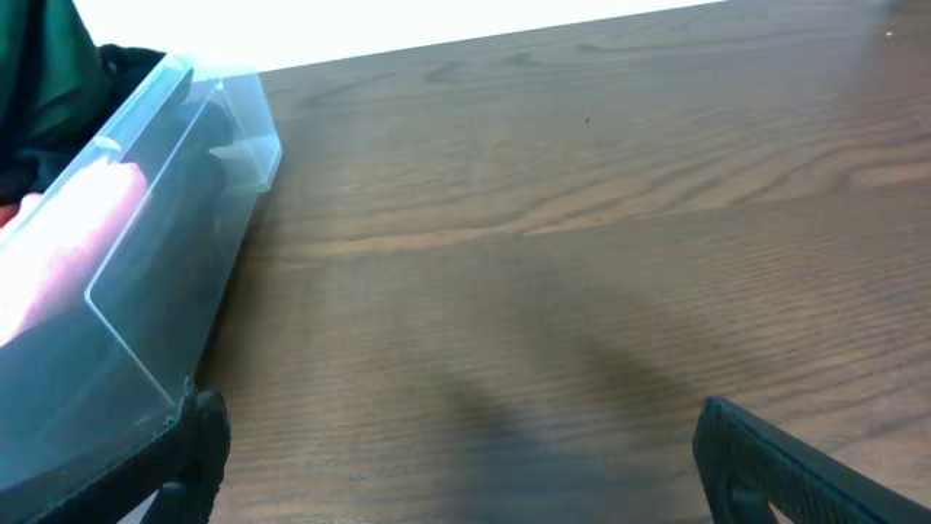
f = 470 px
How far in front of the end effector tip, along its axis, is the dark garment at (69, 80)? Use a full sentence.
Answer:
The forward offset of the dark garment at (69, 80) from the gripper's fingertips along the tool axis is 21.0 centimetres.
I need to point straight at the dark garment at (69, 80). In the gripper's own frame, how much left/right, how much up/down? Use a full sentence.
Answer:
To center the dark garment at (69, 80) on the tool axis, the gripper moves 22.4 centimetres left and 5.4 centimetres up.
